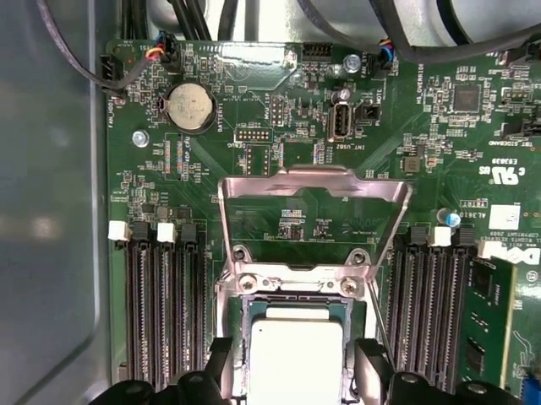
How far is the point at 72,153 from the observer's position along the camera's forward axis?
0.135 metres

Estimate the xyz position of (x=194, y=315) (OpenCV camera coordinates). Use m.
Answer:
(-0.035, 0.051, 0.159)

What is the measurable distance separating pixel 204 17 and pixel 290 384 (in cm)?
18.1

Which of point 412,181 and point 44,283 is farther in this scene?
point 412,181

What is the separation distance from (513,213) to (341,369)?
0.354 ft

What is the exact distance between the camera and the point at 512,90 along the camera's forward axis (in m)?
0.148

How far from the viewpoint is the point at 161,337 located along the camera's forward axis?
6.32 inches

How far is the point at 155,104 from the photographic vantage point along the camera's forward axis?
0.151 metres

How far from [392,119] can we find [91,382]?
0.182 meters

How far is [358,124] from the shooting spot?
0.495ft

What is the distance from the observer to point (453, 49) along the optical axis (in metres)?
0.139

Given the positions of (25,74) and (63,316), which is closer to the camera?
(25,74)

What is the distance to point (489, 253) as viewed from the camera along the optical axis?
13.6cm

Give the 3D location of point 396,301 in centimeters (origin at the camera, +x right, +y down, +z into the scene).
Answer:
(6.0, 4.4, 15.7)

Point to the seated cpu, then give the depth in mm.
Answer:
(296, 364), 154 mm

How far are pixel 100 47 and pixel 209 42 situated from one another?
48 millimetres

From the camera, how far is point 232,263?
15.3cm

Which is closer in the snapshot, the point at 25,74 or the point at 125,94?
the point at 25,74
